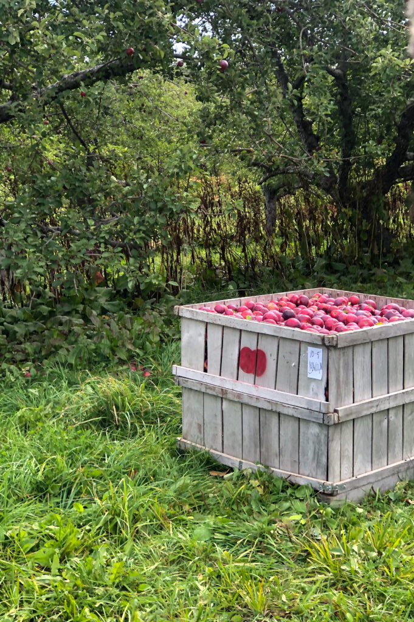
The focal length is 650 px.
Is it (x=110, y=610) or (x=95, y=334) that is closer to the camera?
(x=110, y=610)

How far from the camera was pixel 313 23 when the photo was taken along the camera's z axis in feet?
20.7

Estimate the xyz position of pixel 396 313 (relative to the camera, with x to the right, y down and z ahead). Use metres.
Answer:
(0.99, 0.01, 3.43)

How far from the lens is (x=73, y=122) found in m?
6.41

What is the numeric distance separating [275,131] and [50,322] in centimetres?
386

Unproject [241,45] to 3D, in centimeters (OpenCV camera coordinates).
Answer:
(32, -245, 604)

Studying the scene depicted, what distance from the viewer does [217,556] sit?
2.62m

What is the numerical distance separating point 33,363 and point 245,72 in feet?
9.76

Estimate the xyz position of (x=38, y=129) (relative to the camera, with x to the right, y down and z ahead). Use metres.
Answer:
(-1.28, -1.38, 4.97)

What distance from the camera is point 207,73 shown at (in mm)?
5281

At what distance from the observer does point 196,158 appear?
5.61m

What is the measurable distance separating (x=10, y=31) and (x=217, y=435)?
3112mm

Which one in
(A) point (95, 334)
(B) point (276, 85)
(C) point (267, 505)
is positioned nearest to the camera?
(C) point (267, 505)

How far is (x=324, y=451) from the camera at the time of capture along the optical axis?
298cm

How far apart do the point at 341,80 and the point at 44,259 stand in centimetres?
395

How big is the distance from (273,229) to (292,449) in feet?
15.8

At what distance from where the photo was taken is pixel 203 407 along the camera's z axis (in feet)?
11.5

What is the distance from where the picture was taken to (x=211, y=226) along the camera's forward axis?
715 cm

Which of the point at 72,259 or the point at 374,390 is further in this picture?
the point at 72,259

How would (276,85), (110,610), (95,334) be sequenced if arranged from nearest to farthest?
1. (110,610)
2. (95,334)
3. (276,85)

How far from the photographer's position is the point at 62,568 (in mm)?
2484

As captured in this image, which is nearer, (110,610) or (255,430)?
(110,610)

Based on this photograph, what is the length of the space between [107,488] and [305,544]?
970mm
